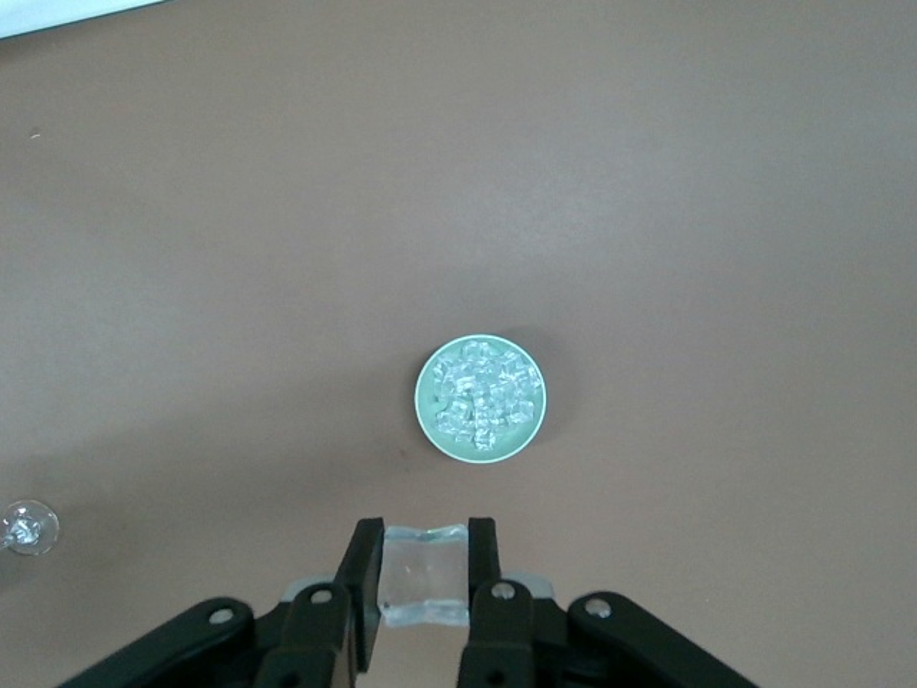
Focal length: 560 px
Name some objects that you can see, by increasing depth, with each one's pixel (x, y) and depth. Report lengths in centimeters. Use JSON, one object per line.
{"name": "clear ice cube", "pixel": [423, 575], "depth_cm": 14.5}
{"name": "light green bowl", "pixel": [427, 407], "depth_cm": 58.5}
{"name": "clear wine glass", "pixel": [32, 528], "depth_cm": 64.6}

